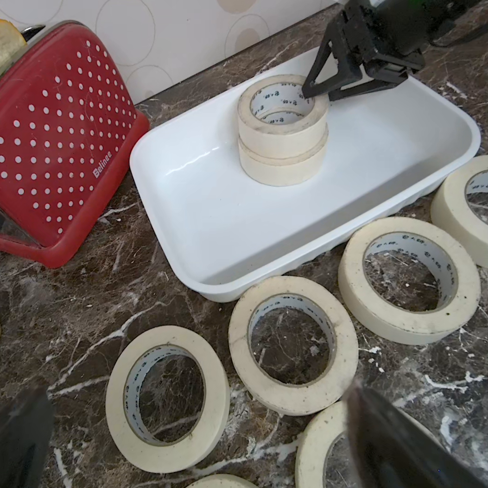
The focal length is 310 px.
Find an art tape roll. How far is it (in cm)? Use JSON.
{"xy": [156, 456], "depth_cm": 26.5}
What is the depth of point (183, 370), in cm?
33.0
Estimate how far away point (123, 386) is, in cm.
29.9
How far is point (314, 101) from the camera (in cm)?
38.3
